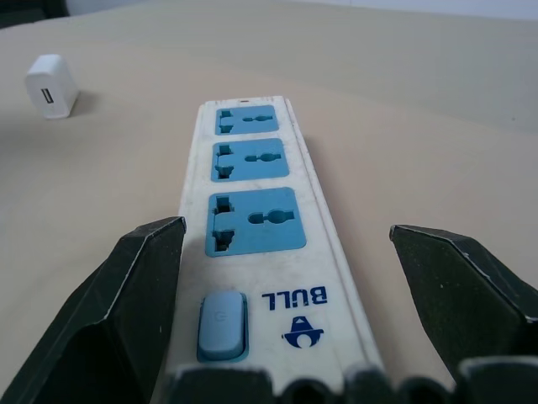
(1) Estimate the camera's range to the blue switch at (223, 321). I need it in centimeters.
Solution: About 8.0 centimeters.
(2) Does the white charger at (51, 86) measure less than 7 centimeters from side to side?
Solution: yes
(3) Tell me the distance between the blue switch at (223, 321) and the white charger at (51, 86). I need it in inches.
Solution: I get 10.0 inches.
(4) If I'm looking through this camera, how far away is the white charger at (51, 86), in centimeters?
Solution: Maybe 24.8 centimeters.
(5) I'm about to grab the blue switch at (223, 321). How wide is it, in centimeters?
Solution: 1.1 centimeters, roughly.
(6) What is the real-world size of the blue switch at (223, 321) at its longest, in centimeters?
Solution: About 1.7 centimeters, I think.
